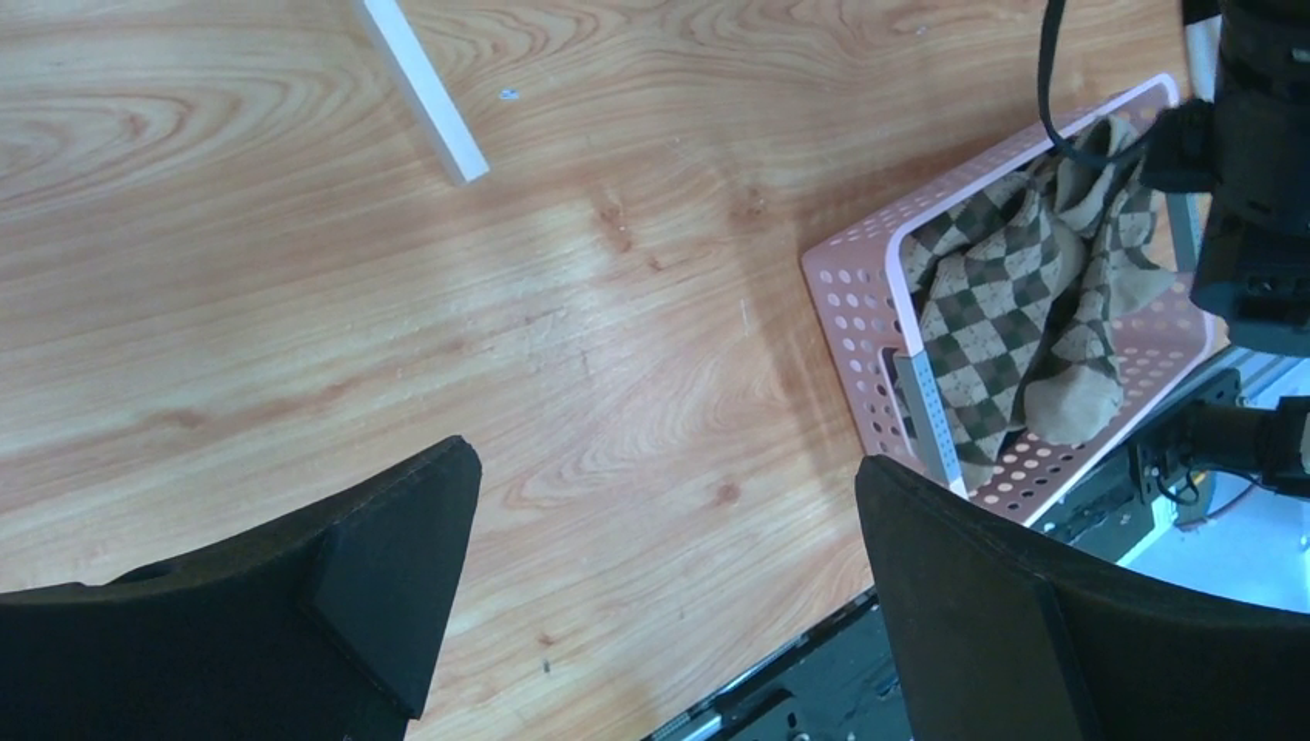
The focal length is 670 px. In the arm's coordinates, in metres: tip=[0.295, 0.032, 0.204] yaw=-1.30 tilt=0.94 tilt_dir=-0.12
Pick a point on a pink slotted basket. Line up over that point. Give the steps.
Pink slotted basket: at (853, 263)
Going straight down, the gripper lands at: (481, 399)
Error right in the picture ≈ 0.188 m
Error up in the picture ≈ 0.075 m
Picture right, in the arm's axes = (cos(yaw), sin(yaw)) = (cos(-1.30), sin(-1.30)) = (0.267, -0.964)
Picture up, in the arm's axes = (-sin(yaw), cos(yaw)) = (0.964, 0.267)
Move = error right · picture right + error up · picture up = 0.188 · (0.267, -0.964) + 0.075 · (0.964, 0.267) = (0.122, -0.161) m
New position = tip + move = (0.295, 0.032) + (0.122, -0.161) = (0.417, -0.129) m
Distance to move = √(0.122² + (-0.161)²) = 0.202 m
Lined up before moving (within 0.02 m)? 0.202 ≥ 0.02, so no
